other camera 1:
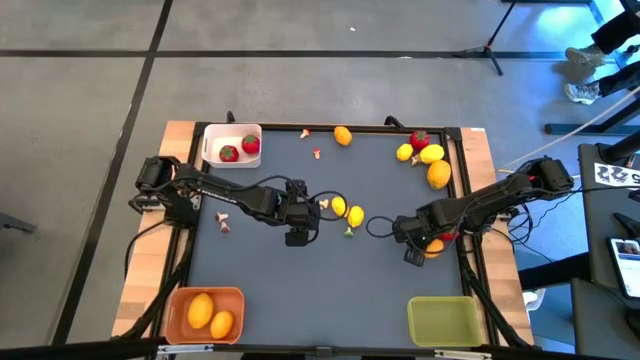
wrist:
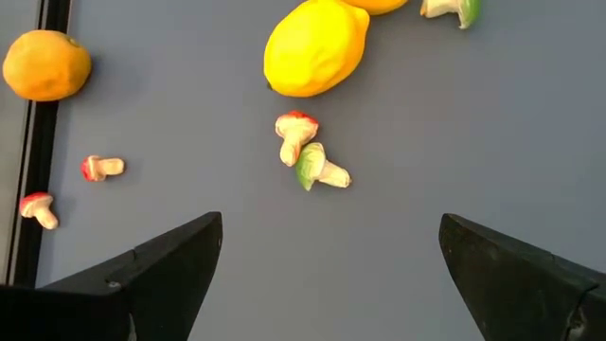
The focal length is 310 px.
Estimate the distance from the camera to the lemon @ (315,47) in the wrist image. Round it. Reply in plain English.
Looking through the camera, the lemon @ (315,47) in the wrist image is about 17 cm away.
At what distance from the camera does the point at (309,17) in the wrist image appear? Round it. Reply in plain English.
Along the camera's viewing axis, the point at (309,17) in the wrist image is 18 cm out.
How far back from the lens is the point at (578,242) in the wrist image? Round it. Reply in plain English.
The photo places the point at (578,242) in the wrist image at a depth of 16 cm.
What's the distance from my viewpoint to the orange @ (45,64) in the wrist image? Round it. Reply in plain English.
The orange @ (45,64) in the wrist image lies at roughly 27 cm from the camera.
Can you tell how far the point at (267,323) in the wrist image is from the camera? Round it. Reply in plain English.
The camera sees the point at (267,323) in the wrist image at a depth of 22 cm.
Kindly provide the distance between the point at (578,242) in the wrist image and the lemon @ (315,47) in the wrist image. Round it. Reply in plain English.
Measured point to point, the point at (578,242) in the wrist image and the lemon @ (315,47) in the wrist image are 18 cm apart.
